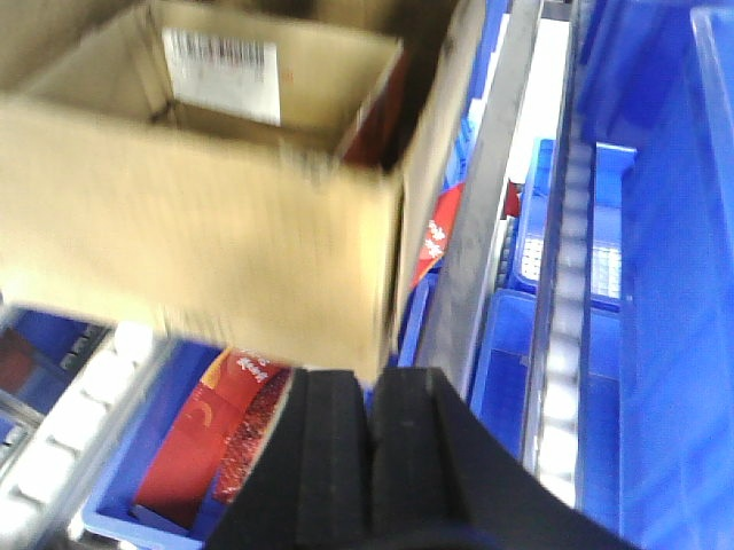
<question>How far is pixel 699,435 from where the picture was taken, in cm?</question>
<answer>27.3 centimeters.</answer>
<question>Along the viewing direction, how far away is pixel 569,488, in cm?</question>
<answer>33.9 centimeters.</answer>
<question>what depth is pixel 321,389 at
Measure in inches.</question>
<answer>4.1 inches.</answer>
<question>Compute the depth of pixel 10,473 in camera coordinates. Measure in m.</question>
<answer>0.339 meters.</answer>
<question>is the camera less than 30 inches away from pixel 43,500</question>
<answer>Yes.</answer>
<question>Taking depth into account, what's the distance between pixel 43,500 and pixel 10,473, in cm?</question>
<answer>2.5 centimeters.</answer>
